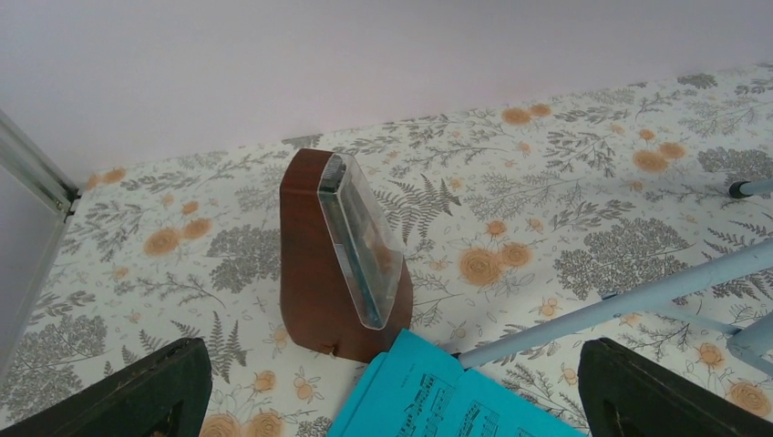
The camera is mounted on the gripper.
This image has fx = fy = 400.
gripper advance to level with the metronome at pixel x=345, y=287 = 16.1 centimeters
the metronome left/right from fingers = Left by 3.5 centimeters
